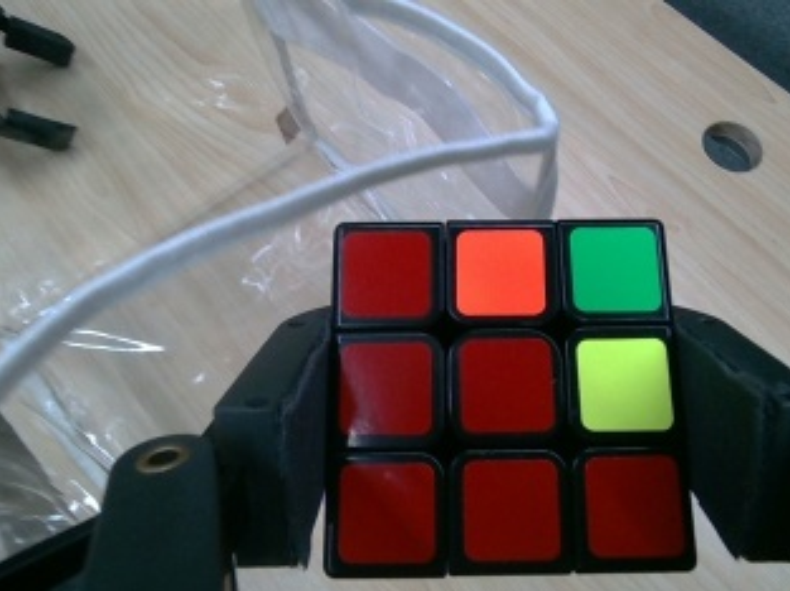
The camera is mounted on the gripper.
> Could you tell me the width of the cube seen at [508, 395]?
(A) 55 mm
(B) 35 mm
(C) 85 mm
(A)
